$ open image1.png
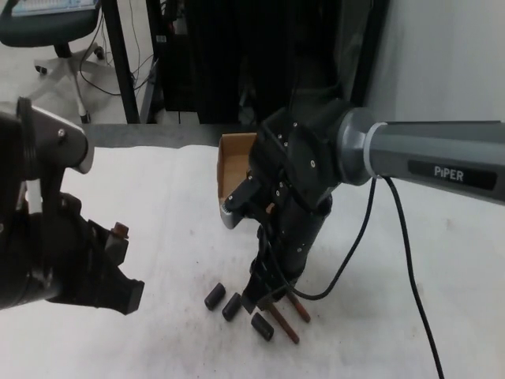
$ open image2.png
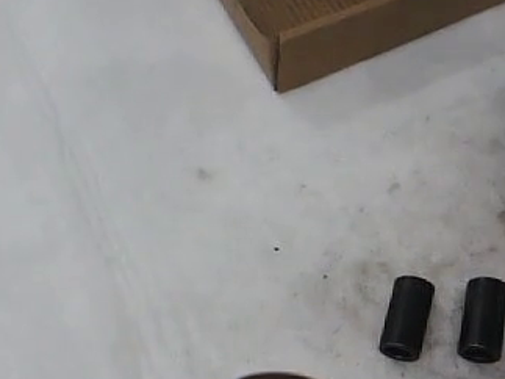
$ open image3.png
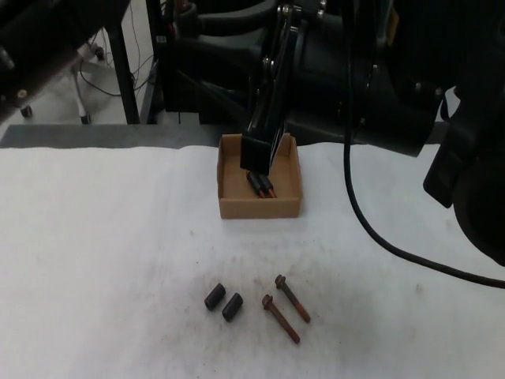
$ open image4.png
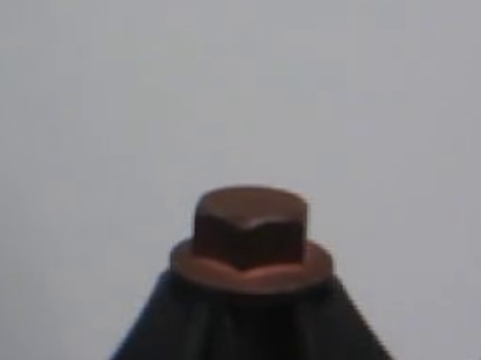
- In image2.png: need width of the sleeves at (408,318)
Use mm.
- 16 millimetres.
